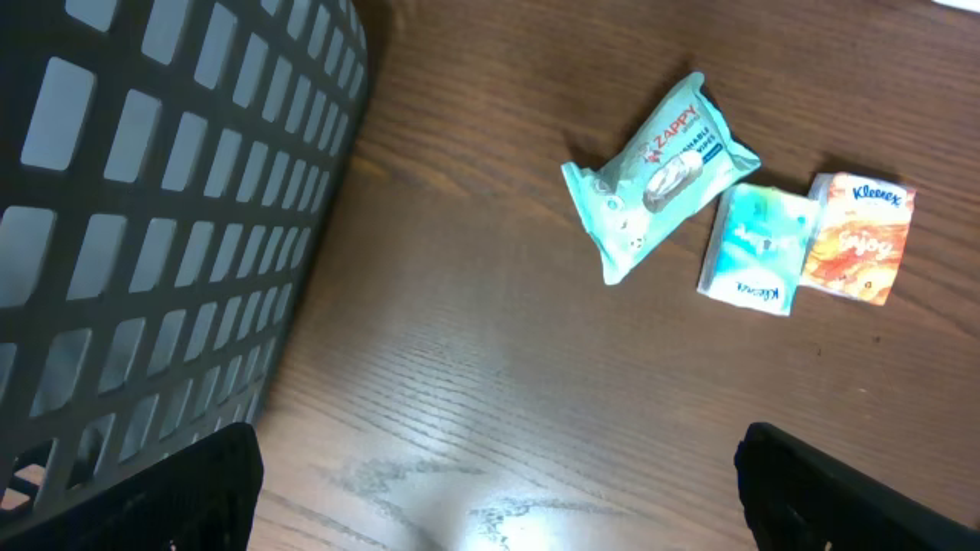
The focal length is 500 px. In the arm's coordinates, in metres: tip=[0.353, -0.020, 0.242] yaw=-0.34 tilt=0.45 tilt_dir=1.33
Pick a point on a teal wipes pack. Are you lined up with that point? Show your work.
Teal wipes pack: at (682, 161)
Spot straight below the gripper: (510, 322)
Offset right in the image: about 0.102 m
Offset up in the image: about 0.102 m
Image right, in the arm's axes = (cos(yaw), sin(yaw)) = (cos(-0.34), sin(-0.34)) = (0.943, -0.333)
Image up, in the arm's axes = (-sin(yaw), cos(yaw)) = (0.333, 0.943)
Move = offset right * image right + offset up * image up = 0.102 * (0.943, -0.333) + 0.102 * (0.333, 0.943) = (0.130, 0.062) m
New position = tip + move = (0.353, -0.020) + (0.130, 0.062) = (0.483, 0.042) m
Distance to move = sqrt(0.130^2 + 0.062^2) = 0.144 m
Lined up (within 0.02 m)? 0.144 >= 0.02, so no
